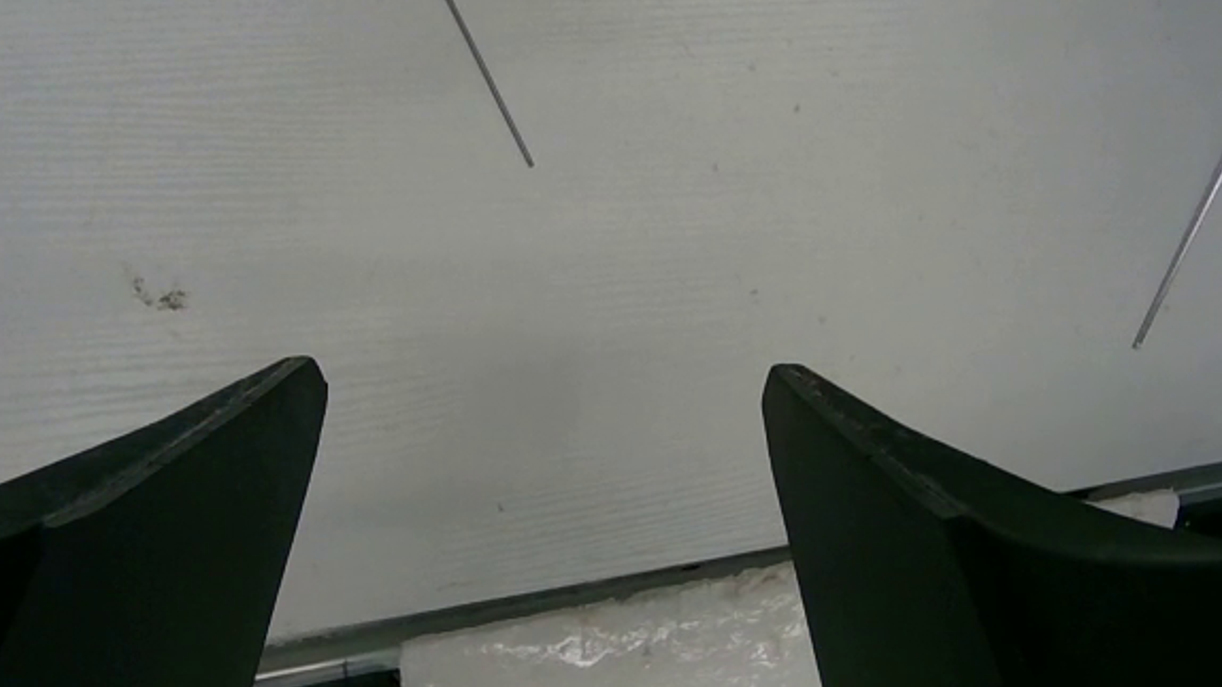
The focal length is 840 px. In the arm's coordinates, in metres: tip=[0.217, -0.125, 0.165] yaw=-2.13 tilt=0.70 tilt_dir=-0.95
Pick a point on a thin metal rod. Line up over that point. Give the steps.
Thin metal rod: pixel (524, 143)
Going straight down, the gripper lands at: (425, 232)
Gap right in the image ≈ 0.035 m
Gap up in the image ≈ 0.030 m
Image right, in the arm's axes = (cos(yaw), sin(yaw)) = (cos(-2.13), sin(-2.13)) = (-0.531, -0.848)
Image up, in the arm's axes = (-sin(yaw), cos(yaw)) = (0.848, -0.531)
Move = gap right · image right + gap up · image up = 0.035 · (-0.531, -0.848) + 0.030 · (0.848, -0.531) = (0.007, -0.046) m
New position = tip + move = (0.217, -0.125) + (0.007, -0.046) = (0.224, -0.171) m
Distance to move = √(0.007² + (-0.046)²) = 0.047 m
Lined up before the move (within 0.02 m)? 0.047 ≥ 0.02, so no
